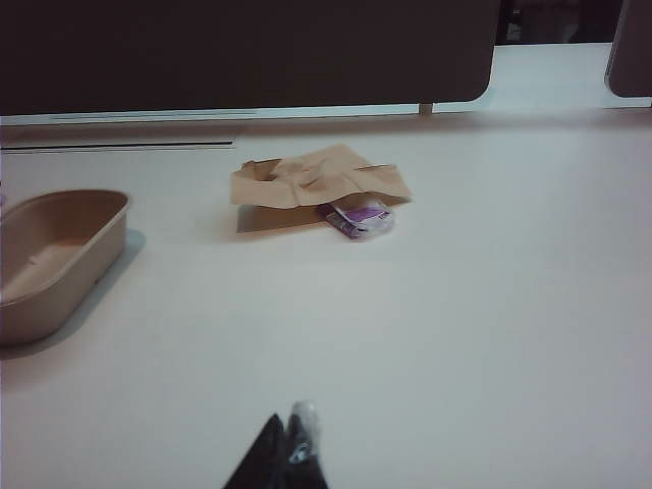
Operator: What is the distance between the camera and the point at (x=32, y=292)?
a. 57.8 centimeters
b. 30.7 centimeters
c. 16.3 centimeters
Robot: b
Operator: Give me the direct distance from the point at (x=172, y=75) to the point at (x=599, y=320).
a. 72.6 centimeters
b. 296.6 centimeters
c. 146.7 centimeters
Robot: a
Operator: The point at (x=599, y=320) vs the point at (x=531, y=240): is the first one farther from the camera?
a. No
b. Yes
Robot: a
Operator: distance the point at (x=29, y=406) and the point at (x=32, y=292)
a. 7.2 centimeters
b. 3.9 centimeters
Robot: a
